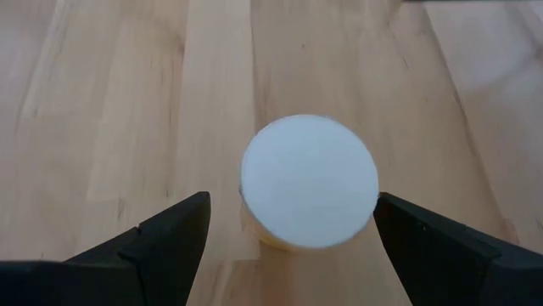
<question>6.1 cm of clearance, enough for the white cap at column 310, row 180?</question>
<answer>yes</answer>
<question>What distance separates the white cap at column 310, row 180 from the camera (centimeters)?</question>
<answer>approximately 8.6 cm</answer>
